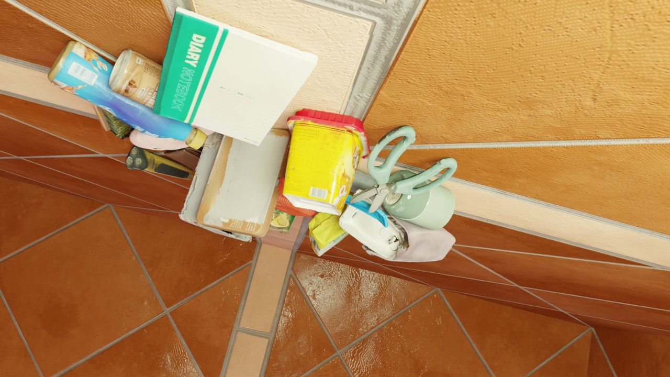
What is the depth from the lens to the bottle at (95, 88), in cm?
68.5
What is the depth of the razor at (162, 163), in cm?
117.7
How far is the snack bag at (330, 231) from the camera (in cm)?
107.7
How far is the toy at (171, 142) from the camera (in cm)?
82.1
